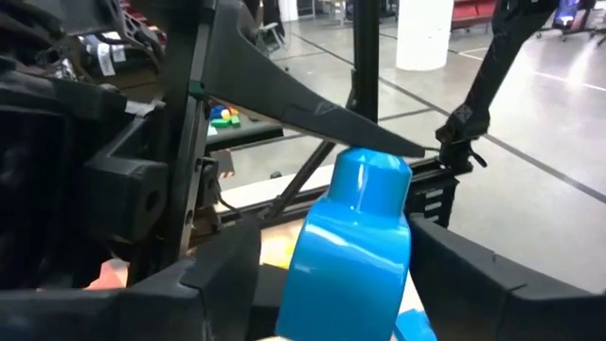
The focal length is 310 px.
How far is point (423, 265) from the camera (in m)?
0.090
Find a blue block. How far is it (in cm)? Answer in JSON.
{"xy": [344, 290], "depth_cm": 7.7}
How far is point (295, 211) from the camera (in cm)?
67.0
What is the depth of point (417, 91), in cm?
374.0
